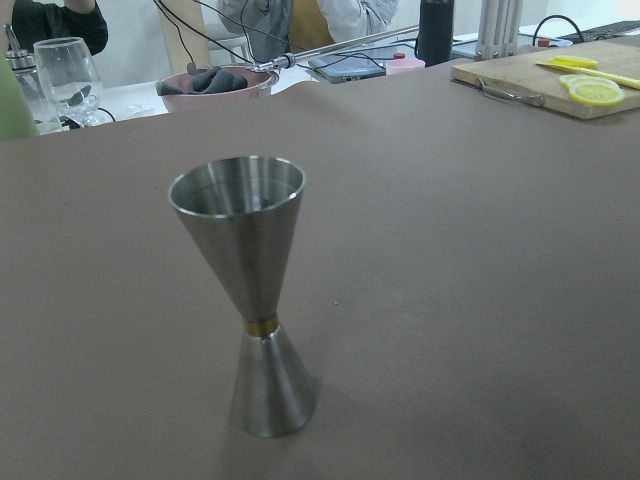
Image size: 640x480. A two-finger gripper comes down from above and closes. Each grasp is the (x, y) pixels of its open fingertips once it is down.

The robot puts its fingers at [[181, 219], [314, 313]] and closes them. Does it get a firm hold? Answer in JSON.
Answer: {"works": true}

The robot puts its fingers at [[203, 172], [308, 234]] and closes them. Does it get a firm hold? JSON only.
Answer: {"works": false, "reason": "finger_hits_object"}

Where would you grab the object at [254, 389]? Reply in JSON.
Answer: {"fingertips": [[154, 270], [338, 239]]}

